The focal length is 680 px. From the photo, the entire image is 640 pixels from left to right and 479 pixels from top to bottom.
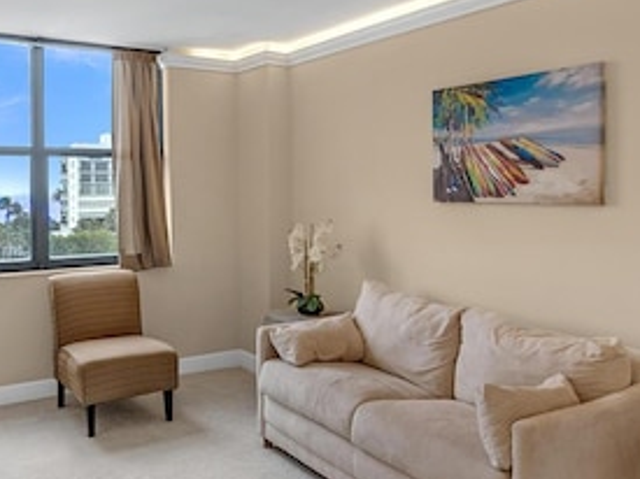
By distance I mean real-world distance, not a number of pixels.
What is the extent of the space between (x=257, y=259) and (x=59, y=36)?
2285mm

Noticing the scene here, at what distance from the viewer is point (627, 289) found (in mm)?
3364

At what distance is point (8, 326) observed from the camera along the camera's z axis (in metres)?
4.59

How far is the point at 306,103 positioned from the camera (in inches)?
204

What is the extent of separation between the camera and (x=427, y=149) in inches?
167

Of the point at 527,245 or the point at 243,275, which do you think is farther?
the point at 243,275

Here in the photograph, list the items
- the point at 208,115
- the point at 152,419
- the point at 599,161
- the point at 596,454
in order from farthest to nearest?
the point at 208,115 → the point at 152,419 → the point at 599,161 → the point at 596,454

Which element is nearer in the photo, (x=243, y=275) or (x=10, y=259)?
(x=10, y=259)

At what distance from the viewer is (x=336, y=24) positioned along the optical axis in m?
4.63

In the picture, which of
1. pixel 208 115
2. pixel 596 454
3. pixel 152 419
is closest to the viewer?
pixel 596 454

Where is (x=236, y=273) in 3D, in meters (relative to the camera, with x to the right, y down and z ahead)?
(-0.73, 0.26, 5.71)

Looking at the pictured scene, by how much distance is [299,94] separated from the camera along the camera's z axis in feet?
17.2

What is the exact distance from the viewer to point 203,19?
4.30 meters

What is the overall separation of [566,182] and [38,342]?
11.7ft

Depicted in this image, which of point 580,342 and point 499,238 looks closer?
point 580,342

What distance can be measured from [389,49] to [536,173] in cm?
136

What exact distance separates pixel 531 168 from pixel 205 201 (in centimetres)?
271

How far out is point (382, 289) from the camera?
428 centimetres

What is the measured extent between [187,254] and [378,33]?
2.27 meters

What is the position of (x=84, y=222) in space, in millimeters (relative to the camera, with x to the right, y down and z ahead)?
(-1804, -139, 5025)

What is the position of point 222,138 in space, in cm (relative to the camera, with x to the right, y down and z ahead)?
(-82, -84, 551)

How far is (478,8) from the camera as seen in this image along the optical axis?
3.81 m

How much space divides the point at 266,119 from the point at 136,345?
1980mm
